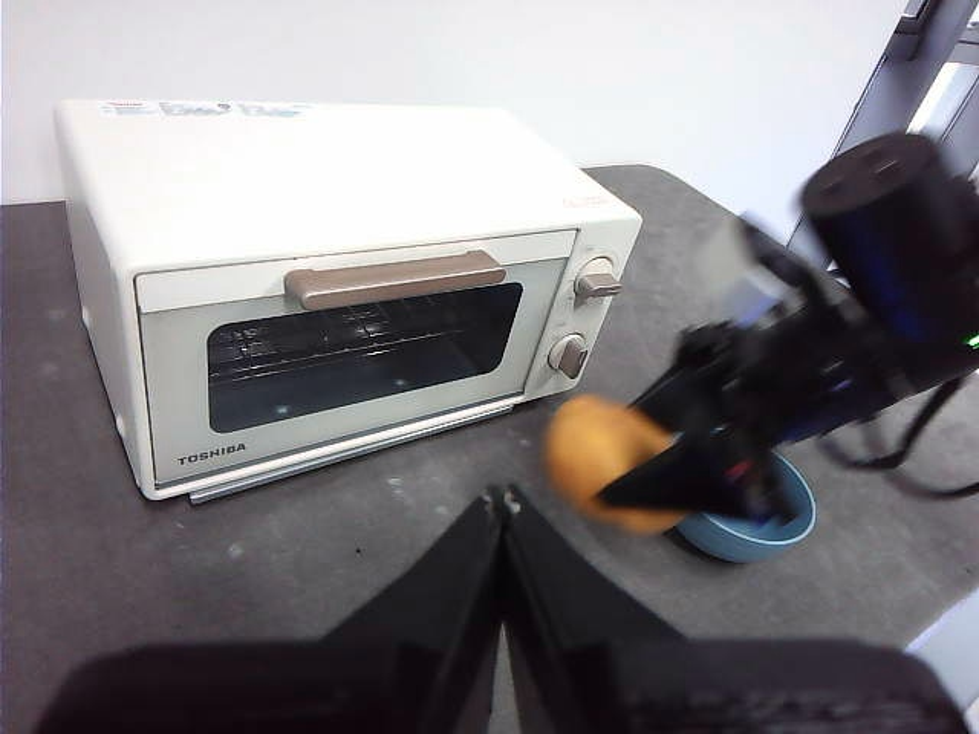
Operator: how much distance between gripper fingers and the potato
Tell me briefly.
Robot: I'd put it at 29 cm.
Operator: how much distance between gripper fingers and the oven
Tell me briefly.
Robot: I'd put it at 29 cm.
